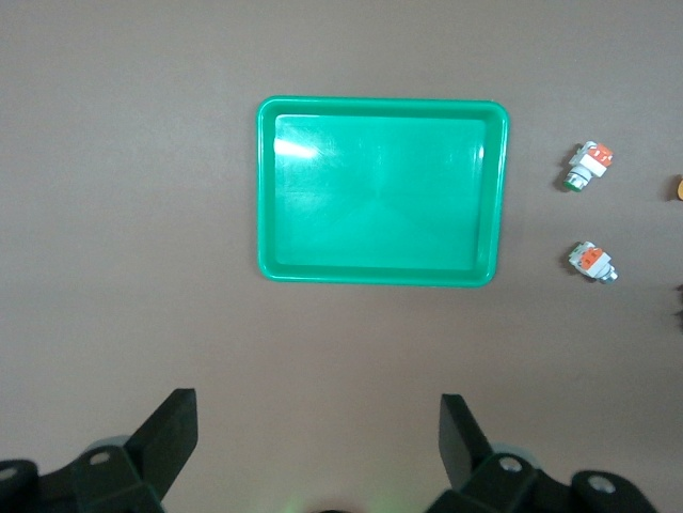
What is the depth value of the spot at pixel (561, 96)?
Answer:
Around 56.1cm.
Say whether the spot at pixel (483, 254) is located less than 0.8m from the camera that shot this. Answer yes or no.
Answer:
Yes.
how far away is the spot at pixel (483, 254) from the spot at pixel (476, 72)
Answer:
Roughly 25.0cm in a straight line.
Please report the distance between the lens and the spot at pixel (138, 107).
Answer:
Somewhere near 57.1cm.
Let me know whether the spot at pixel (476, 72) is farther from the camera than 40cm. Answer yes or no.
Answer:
Yes.
